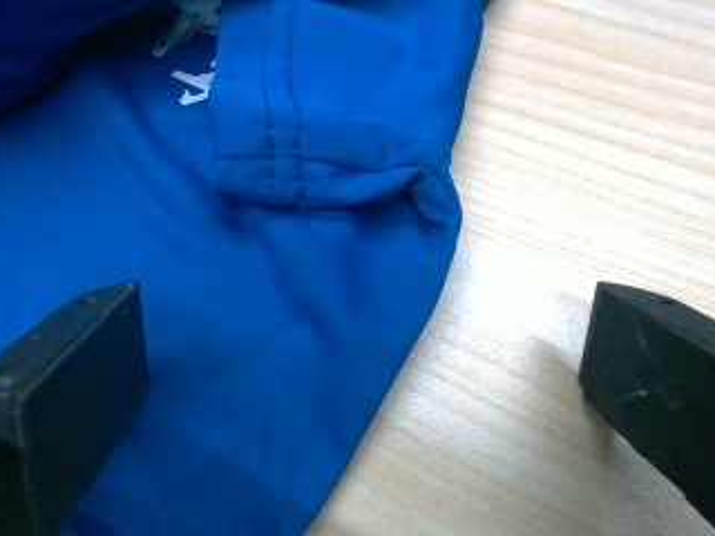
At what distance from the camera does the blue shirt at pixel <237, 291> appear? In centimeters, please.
9
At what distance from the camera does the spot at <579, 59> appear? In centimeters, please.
15
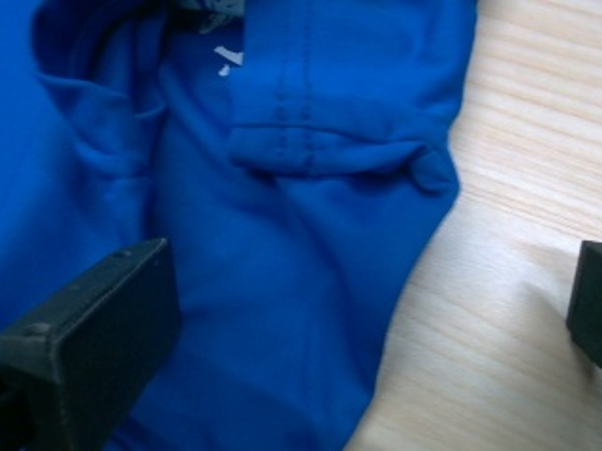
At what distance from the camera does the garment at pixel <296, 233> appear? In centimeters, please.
10
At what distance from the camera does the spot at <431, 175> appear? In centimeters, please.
9
